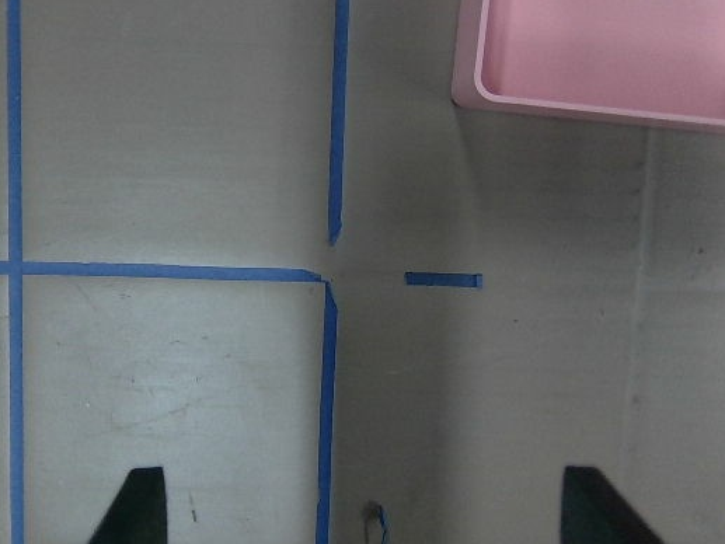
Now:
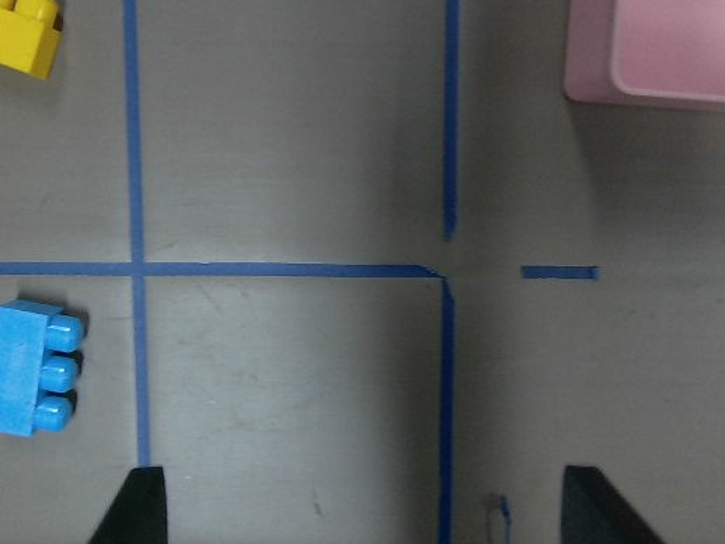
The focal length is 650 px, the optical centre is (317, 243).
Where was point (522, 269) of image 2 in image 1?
[406, 276]
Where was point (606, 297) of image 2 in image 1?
[490, 306]
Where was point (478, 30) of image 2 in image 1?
[364, 35]
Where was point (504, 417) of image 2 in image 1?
[387, 425]
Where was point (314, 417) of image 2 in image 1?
[194, 422]
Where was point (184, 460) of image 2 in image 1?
[58, 464]
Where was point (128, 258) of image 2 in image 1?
[5, 257]
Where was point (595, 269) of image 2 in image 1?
[478, 277]
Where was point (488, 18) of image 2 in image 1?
[374, 24]
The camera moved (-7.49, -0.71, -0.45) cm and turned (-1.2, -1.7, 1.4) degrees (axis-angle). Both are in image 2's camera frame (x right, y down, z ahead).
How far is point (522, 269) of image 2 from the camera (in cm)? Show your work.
Match in image 1: (406, 276)
Lens distortion: small
Without the rotation = (406, 276) rotated by (1.2, 1.7, -1.4) degrees = (426, 260)
Shift in x = 426 - 522 = -96 px
Pixels from centre = 426 - 317 = 109 px
Depth = (focal length * move right - pixels from centre * move ahead) / shift = (650 * (-7.49) - 109 * (-0.45)) / (-96) = (-4868.5 - (-49.05)) / (-96) = -4819.45 / (-96) = 50.2 cm
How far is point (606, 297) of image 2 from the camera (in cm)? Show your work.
Match in image 1: (490, 306)
Lens distortion: small
Without the rotation = (490, 306) rotated by (1.2, 1.7, -1.4) degrees = (512, 288)
Shift in x = 512 - 606 = -94 px
Pixels from centre = 512 - 317 = 195 px
Depth = (focal length * move right - pixels from centre * move ahead) / shift = (650 * (-7.49) - 195 * (-0.45)) / (-94) = (-4868.5 - (-87.75)) / (-94) = -4780.75 / (-94) = 50.9 cm
